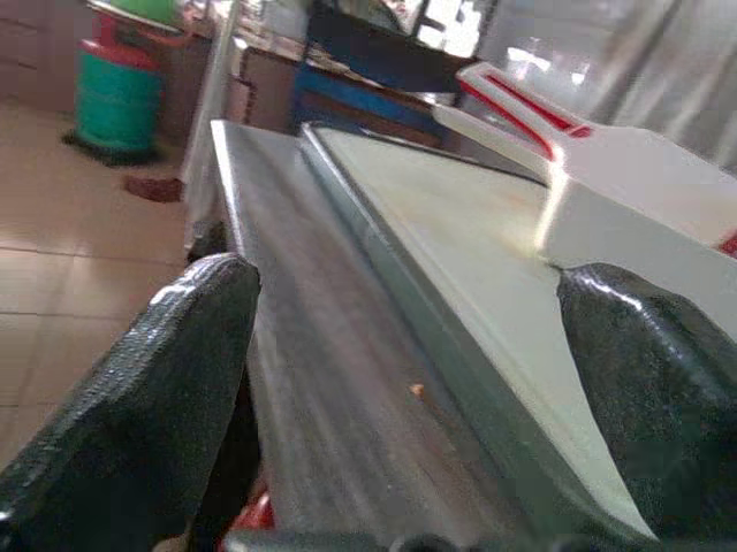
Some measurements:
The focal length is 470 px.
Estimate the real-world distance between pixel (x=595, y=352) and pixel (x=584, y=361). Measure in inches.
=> 0.2 inches
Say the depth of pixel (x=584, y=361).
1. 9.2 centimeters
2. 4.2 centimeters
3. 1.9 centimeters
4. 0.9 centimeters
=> 1
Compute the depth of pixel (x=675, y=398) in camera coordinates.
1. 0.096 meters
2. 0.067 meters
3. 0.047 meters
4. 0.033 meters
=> 2
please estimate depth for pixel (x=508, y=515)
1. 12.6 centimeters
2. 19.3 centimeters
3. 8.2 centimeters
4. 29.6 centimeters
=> 1
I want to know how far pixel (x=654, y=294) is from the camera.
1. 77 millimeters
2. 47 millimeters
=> 1
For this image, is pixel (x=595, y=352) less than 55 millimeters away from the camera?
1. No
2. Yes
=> 1
